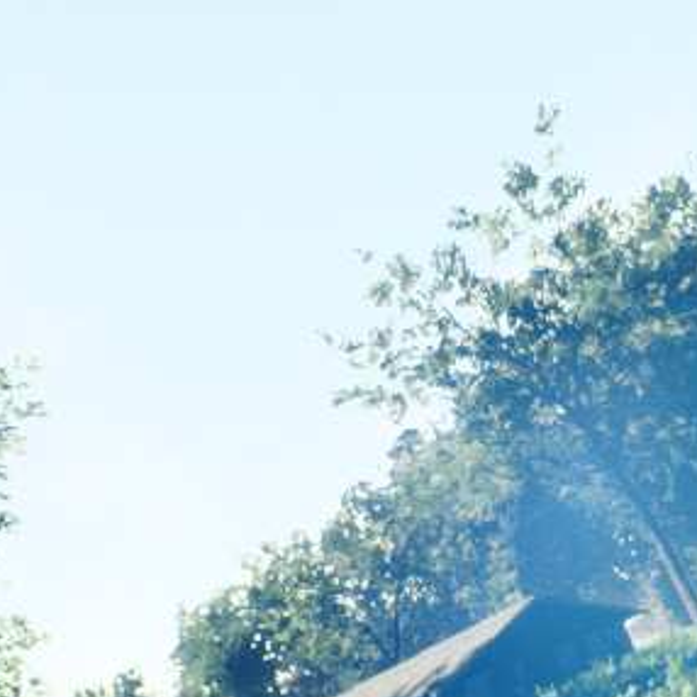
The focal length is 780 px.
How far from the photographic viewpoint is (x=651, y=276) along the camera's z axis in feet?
116

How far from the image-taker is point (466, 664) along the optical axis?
2711cm

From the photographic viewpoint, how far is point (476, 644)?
28.9m

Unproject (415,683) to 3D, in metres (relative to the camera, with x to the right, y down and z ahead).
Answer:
(2.72, 13.66, 30.10)

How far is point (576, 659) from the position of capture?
30.2 meters

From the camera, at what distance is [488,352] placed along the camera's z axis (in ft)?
120

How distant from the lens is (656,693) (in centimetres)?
661

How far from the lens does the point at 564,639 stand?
100.0 feet

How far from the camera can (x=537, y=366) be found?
3780 cm

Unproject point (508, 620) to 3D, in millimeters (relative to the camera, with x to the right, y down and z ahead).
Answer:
(6319, 10814, 29129)

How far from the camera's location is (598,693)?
2070 centimetres

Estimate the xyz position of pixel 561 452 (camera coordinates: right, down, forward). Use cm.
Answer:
(2056, 1004, 7179)
